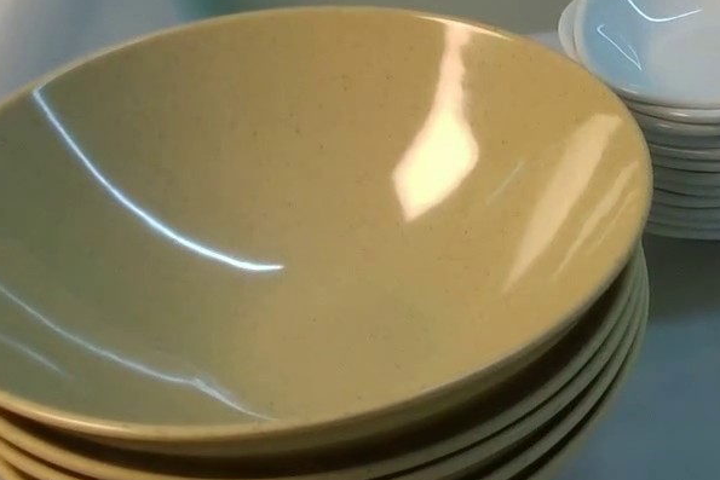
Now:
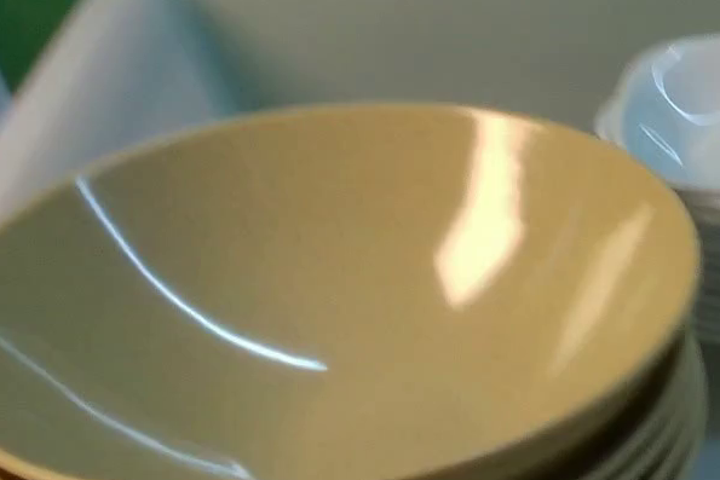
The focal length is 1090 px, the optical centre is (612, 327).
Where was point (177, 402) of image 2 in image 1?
[142, 308]
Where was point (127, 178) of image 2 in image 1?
[84, 85]
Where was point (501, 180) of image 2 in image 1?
[463, 90]
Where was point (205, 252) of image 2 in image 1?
[164, 158]
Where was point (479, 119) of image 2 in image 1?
[444, 24]
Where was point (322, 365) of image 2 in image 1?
[282, 270]
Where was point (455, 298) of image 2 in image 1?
[414, 206]
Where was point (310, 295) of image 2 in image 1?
[270, 201]
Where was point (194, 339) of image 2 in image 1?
[156, 245]
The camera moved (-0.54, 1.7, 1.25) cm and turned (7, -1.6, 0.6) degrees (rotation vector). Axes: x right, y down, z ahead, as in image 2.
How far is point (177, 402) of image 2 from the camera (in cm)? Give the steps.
Same point in image 1: (142, 308)
Lens distortion: small
Corrected for the turn = (142, 308) rotated by (-7, 1.6, -0.6) degrees = (176, 446)
Parallax in y = 446 - 402 = 44 px
Pixels from centre = 446 - 327 = 119 px
Depth = (focal length * move down - pixels from centre * move ahead) / parallax = (1090 * 1.7 - 119 * 1.25) / 44 = (1853 - 148.75) / 44 = 1704.25 / 44 = 38.7 cm
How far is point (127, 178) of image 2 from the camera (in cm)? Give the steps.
Same point in image 1: (84, 85)
Lens distortion: small
Corrected for the turn = (84, 85) rotated by (-7, 1.6, -0.6) degrees = (129, 229)
Parallax in y = 229 - 178 = 51 px
Pixels from centre = 229 - 327 = -98 px
Depth = (focal length * move down - pixels from centre * move ahead) / parallax = (1090 * 1.7 - (-98) * 1.25) / 51 = (1853 - (-122.5)) / 51 = 1975.5 / 51 = 38.7 cm
